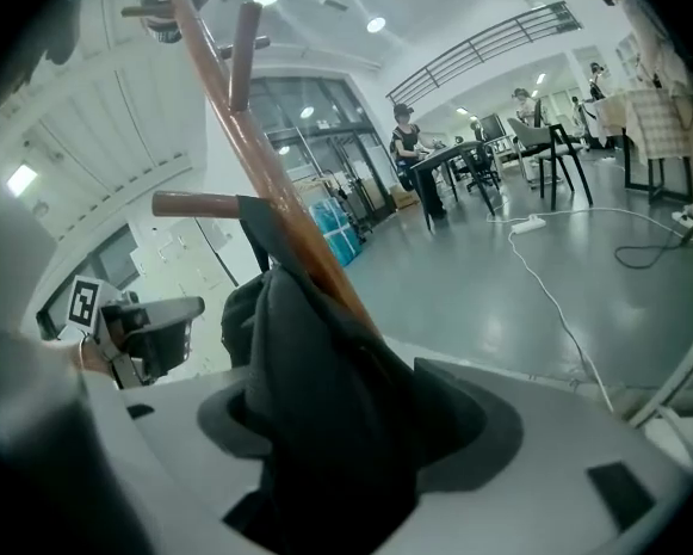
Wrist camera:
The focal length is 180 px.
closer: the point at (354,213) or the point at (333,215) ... the point at (333,215)
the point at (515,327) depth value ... 49 centimeters
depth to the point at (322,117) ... 347 centimeters
